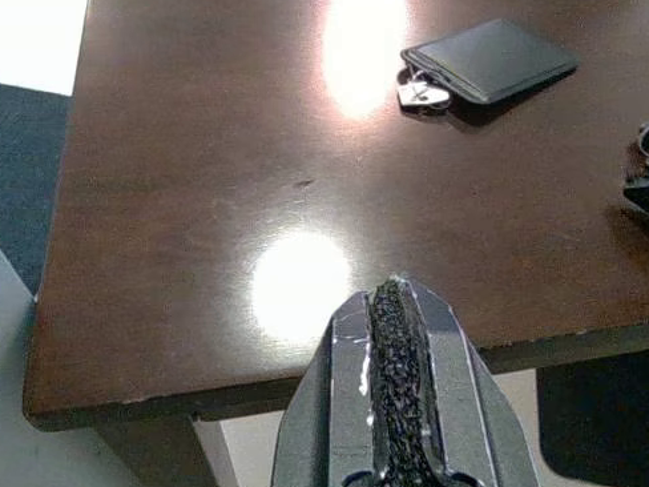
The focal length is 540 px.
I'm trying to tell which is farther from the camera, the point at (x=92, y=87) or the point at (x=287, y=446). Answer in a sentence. I think the point at (x=92, y=87).
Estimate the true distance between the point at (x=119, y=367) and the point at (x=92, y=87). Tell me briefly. Just about 7.2 inches.
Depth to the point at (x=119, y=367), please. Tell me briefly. Looks like 8.2 inches.
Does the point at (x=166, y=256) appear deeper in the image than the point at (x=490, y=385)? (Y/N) Y
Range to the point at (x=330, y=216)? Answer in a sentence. That's 10.3 inches.
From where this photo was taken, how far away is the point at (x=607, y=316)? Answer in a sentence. Its depth is about 9.1 inches.
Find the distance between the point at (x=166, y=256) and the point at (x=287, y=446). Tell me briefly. Around 7.2 inches, point to point.
